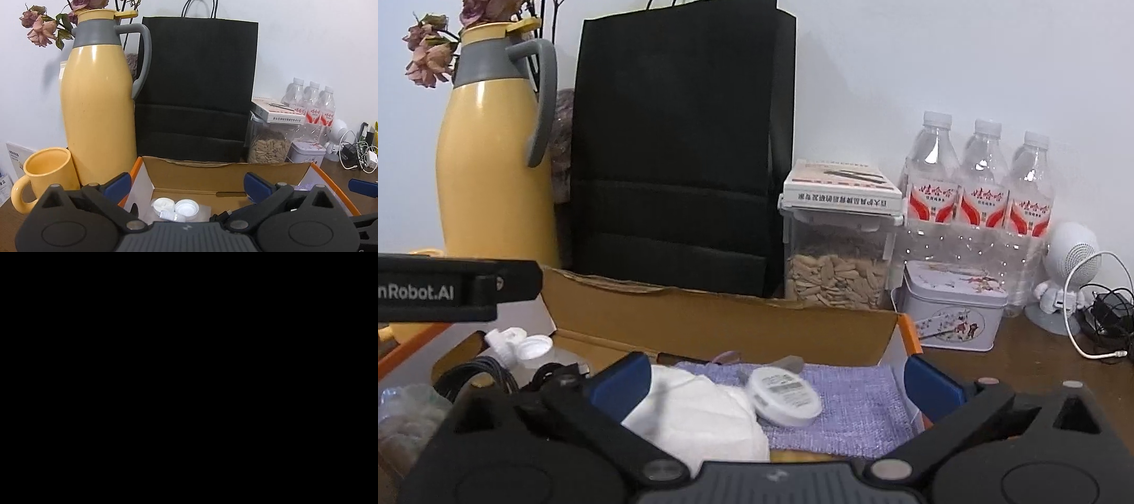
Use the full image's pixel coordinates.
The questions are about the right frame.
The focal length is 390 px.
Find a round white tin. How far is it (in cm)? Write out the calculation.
Pixel: (786, 397)
Edges: (745, 383), (819, 414)
Apparent size = √((819 − 745)² + (414 − 383)²) = 80 px
Physical size ≈ 3.9 cm
Depth = focal length × physical size / apparent size = 390 × 3.9 / 80 = 19.0 cm
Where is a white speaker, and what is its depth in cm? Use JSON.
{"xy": [1063, 270], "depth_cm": 36.5}
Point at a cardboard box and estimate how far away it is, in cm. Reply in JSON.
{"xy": [726, 320], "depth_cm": 28.9}
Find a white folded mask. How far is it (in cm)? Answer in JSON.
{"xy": [705, 415], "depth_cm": 16.1}
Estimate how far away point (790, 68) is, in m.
0.376
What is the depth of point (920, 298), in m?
0.345
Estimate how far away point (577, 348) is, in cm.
30.8
